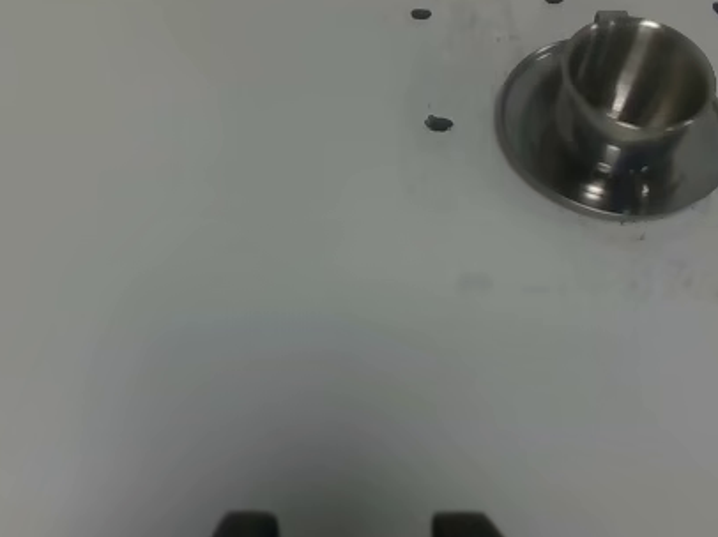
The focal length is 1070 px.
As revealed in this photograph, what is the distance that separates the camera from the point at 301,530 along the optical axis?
1.051ft

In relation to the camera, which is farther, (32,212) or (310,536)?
(32,212)

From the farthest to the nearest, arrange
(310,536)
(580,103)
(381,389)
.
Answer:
(580,103), (381,389), (310,536)

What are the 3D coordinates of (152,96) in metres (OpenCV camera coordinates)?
(-0.080, -0.067, 0.416)

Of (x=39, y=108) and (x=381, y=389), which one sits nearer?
(x=381, y=389)

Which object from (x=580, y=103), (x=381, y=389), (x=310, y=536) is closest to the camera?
(x=310, y=536)

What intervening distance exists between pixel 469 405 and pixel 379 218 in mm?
81

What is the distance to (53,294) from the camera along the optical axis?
1.184 feet

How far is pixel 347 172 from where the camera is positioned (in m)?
0.404

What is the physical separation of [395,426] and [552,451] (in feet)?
0.166

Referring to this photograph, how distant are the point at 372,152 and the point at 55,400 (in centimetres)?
15.1

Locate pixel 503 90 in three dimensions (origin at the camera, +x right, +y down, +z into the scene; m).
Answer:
(0.057, -0.070, 0.426)

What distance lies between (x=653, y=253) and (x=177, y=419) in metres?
0.182

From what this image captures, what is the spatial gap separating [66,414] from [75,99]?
135 millimetres

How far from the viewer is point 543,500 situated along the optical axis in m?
0.333

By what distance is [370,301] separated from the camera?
371 mm

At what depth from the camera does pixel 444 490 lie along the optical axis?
332mm

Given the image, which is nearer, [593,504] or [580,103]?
[593,504]

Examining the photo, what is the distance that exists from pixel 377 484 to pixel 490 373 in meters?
0.057

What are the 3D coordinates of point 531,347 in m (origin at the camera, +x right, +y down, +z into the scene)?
(0.059, 0.027, 0.366)

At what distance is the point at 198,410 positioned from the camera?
34.0cm

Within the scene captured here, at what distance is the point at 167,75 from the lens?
42.3 centimetres

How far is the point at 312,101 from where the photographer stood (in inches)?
16.64
